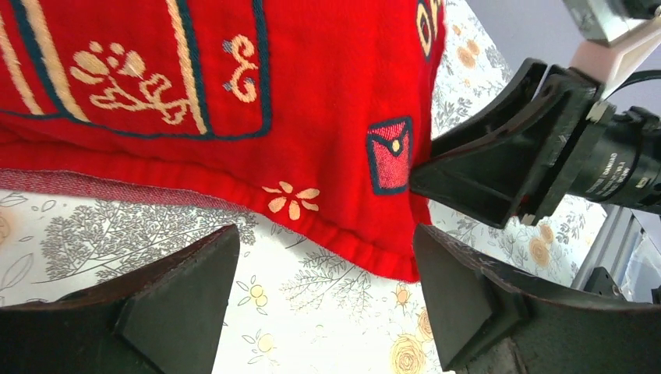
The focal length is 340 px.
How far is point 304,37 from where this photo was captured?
15.9 cm

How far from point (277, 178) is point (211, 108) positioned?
61 mm

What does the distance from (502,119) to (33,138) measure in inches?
11.76

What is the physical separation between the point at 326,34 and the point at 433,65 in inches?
4.24

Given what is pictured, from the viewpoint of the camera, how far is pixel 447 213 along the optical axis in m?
0.375

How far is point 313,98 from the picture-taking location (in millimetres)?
175

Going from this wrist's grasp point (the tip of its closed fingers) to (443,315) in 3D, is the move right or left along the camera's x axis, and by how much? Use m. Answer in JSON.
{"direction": "right", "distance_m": 0.039}

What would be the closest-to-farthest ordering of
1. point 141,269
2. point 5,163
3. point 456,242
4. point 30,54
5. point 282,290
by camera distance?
point 141,269, point 456,242, point 30,54, point 5,163, point 282,290

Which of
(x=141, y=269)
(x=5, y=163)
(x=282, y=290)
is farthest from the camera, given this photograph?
(x=282, y=290)

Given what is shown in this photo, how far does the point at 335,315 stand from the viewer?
0.270m

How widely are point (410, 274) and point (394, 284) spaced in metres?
0.050

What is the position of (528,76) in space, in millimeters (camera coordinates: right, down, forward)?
(136, -79, 231)

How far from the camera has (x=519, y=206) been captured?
22.3 centimetres

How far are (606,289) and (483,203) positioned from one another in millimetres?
380

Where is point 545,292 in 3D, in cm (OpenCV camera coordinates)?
(4.7, 2.3, 7.3)

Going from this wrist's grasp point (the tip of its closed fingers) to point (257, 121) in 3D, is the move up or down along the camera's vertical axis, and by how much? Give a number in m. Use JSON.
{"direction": "up", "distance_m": 0.055}

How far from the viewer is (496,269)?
92 mm

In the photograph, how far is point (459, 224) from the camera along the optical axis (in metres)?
0.378

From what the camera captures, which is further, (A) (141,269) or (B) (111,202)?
(B) (111,202)

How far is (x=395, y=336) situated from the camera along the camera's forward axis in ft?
0.950

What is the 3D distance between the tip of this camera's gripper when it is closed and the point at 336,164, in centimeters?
6.0

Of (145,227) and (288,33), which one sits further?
(145,227)

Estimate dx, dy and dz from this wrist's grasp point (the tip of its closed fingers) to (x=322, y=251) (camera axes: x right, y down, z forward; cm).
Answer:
(-0.6, 3.2, 13.5)

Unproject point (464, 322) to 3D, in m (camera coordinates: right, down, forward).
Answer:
(0.038, 0.037, 0.094)

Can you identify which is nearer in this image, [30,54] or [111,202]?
[30,54]

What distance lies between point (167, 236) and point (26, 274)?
0.246 feet

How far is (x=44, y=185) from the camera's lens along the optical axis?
203 millimetres
